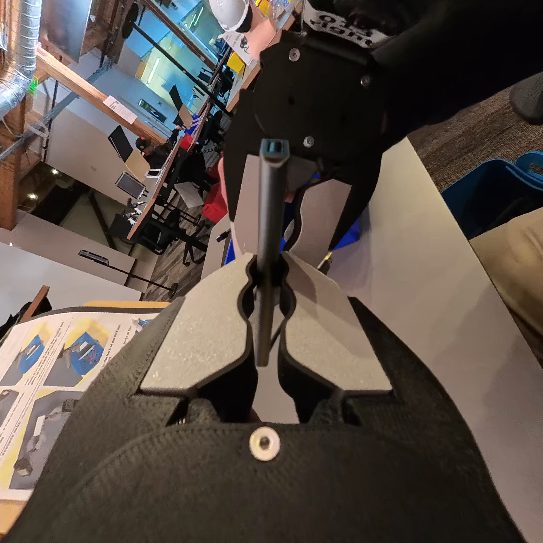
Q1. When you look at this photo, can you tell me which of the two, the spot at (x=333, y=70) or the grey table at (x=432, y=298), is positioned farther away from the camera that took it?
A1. the grey table at (x=432, y=298)

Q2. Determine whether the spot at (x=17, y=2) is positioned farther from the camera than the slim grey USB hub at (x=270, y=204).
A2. yes

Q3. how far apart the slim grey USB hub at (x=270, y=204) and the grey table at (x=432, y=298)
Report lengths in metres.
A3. approx. 0.300 metres

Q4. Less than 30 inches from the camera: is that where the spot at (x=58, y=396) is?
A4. yes

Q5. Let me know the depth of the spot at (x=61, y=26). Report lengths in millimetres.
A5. approx. 3297 millimetres

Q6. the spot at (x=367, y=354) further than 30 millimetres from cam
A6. yes

